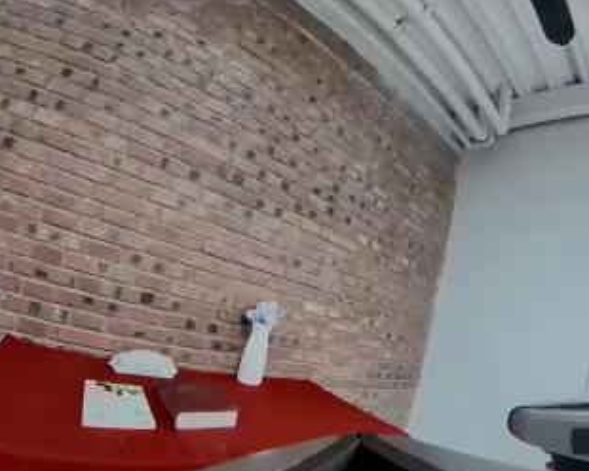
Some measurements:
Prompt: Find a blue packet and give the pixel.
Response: No blue packet in this image.

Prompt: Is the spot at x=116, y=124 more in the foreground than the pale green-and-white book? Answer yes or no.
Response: No.

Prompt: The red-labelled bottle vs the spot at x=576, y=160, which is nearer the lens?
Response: Not in view.

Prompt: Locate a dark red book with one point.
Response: x=196, y=403

